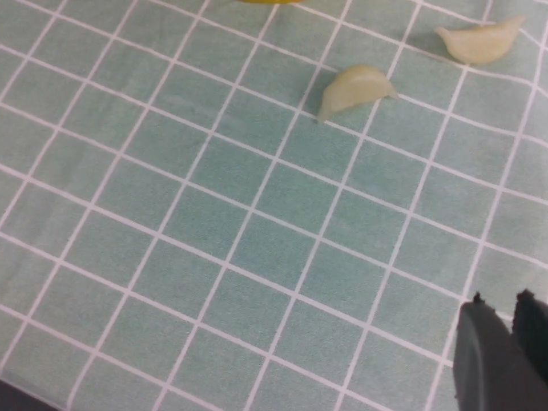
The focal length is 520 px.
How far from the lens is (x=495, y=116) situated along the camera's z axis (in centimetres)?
35.4

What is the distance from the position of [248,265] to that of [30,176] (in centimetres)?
16.1

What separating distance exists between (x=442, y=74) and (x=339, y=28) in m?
0.082

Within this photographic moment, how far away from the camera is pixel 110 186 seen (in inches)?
13.92

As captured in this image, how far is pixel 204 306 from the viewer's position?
32.6 centimetres

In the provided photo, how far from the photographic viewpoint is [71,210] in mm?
350

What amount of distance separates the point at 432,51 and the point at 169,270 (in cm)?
24.1

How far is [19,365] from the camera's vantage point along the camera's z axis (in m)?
0.322

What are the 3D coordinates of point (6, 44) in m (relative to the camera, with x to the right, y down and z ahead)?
(-0.195, -0.117, 0.391)

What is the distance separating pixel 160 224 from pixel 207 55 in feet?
0.423

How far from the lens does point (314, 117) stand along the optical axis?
0.361 meters

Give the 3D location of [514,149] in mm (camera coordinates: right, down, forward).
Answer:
(162, -38, 345)

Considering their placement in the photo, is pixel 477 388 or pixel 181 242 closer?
pixel 477 388

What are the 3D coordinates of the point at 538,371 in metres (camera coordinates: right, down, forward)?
(0.048, 0.030, 0.092)

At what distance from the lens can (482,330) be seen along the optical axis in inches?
3.71

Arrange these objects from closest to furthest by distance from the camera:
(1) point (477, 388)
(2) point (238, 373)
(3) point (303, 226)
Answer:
(1) point (477, 388) → (2) point (238, 373) → (3) point (303, 226)

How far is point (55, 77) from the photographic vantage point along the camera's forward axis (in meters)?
0.380

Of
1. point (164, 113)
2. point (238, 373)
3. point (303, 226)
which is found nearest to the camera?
point (238, 373)

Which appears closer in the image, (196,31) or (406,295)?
(406,295)

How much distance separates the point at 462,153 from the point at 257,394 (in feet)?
0.676

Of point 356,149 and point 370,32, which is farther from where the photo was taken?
point 370,32

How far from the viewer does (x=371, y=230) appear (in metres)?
0.333

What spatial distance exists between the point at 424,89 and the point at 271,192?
0.431ft
